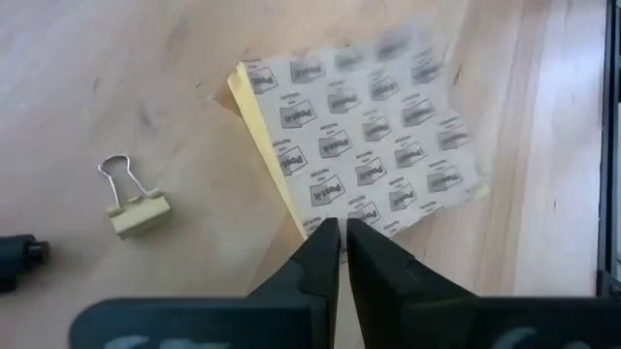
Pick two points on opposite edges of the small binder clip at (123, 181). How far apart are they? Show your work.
Physical size ≈ 2.2 cm
Opposite edges: (111, 156), (147, 228)
Apparent size = √((147 - 111)² + (228 - 156)²) = 80 px
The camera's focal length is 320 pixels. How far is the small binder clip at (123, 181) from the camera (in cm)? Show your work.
Distance from the camera = focal length · physical size / apparent size = 320 · 2.2 / 80 = 8.8 cm
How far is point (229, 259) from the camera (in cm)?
9.4
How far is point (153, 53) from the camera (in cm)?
9.6
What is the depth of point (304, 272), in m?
0.067
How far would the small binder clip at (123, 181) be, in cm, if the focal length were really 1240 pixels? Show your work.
Distance from the camera = focal length · physical size / apparent size = 1240 · 2.2 / 80 = 34.1 cm
